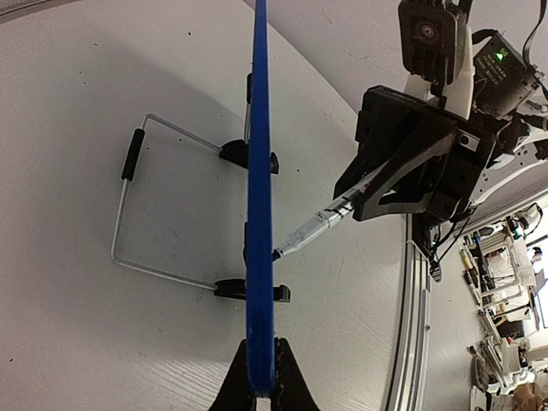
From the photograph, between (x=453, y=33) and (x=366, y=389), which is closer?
(x=453, y=33)

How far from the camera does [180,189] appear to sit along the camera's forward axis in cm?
28.0

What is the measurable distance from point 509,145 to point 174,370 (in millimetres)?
398

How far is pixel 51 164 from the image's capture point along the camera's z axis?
0.202 metres

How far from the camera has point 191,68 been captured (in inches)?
14.56

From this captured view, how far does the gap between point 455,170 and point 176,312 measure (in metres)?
0.241

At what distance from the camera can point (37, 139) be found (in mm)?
199

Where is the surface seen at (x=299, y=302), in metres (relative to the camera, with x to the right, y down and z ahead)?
(0.036, 0.115, 0.313)

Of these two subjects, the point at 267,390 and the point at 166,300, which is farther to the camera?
the point at 166,300

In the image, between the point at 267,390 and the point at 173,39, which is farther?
the point at 173,39

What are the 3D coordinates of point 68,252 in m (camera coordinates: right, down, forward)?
(-0.153, 0.040, 0.186)

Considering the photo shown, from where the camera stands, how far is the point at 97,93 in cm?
25.8

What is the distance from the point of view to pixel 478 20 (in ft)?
1.489

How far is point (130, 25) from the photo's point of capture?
331 millimetres

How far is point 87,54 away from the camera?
0.878ft

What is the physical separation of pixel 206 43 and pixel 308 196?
0.296 m

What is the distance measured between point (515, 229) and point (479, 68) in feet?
10.659
